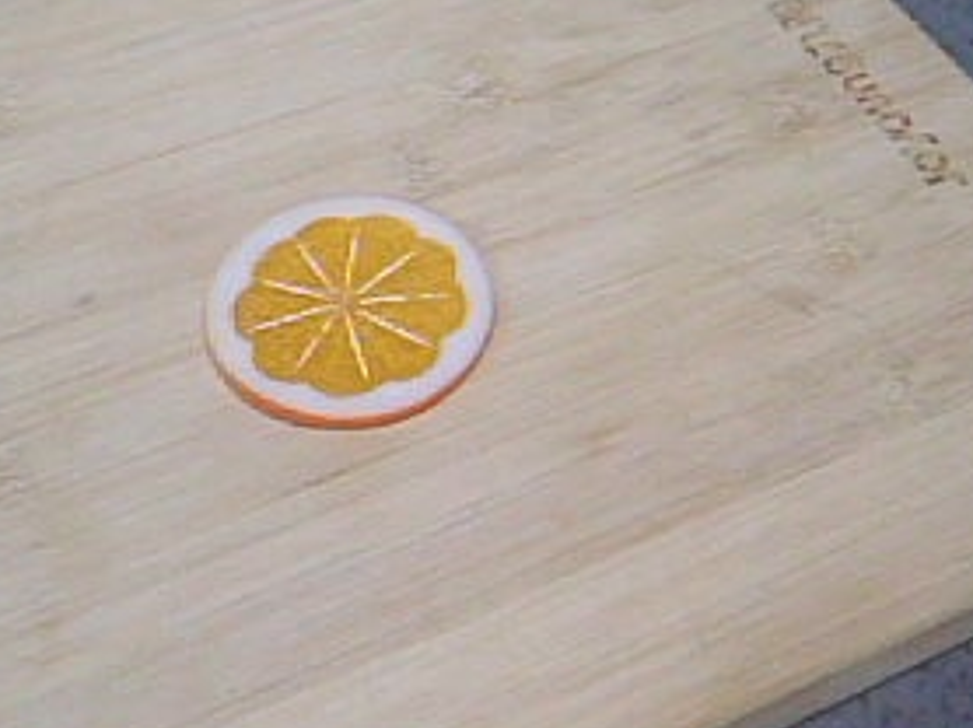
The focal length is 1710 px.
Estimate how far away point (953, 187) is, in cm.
37.2
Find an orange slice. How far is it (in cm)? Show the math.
Pixel: (348, 316)
Opposite edges: (208, 311), (491, 311)
Apparent size = 491 − 208 = 283 px
True size ≈ 5.6 cm
Distance from the camera = focal length × true size / apparent size = 1710 × 5.6 / 283 = 33.8 cm
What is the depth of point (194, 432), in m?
0.33
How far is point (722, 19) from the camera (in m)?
0.41
